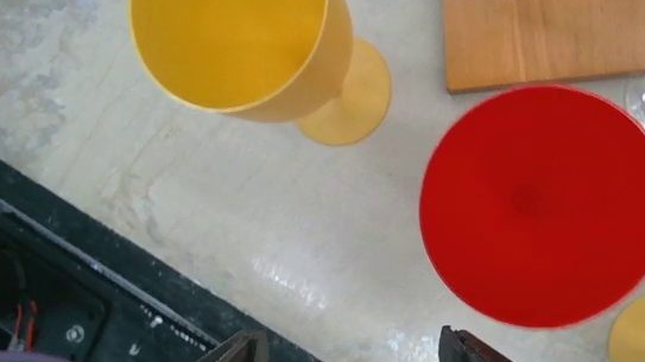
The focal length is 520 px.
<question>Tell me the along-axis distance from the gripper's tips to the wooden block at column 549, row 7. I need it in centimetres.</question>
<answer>22.4 cm</answer>
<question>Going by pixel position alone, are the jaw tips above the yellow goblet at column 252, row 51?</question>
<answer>No</answer>
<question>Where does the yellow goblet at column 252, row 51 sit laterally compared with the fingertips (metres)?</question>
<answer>Left by 0.056 m</answer>
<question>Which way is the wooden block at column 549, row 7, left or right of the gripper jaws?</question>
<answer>Right</answer>
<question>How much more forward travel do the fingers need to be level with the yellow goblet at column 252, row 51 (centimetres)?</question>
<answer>17.9 cm</answer>
